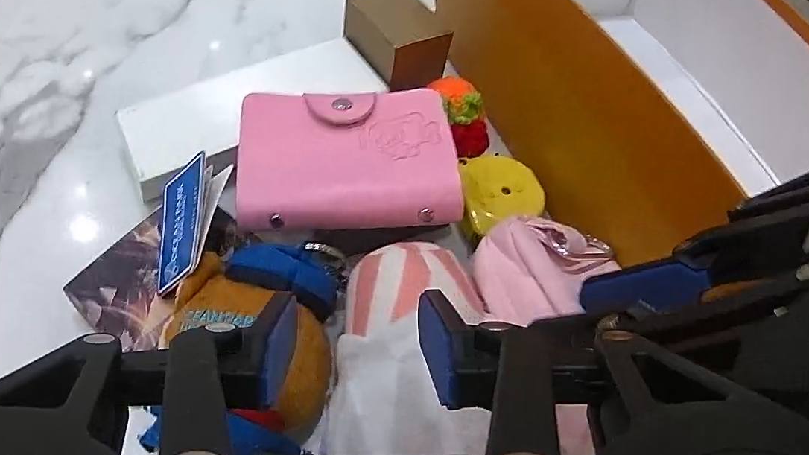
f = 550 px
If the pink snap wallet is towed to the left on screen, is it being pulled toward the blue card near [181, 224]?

Yes

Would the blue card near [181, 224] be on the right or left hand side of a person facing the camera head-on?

Right

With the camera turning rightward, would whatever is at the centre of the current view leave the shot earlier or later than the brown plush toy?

Later

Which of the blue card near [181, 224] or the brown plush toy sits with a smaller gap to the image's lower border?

The brown plush toy

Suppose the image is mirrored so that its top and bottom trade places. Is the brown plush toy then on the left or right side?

Left

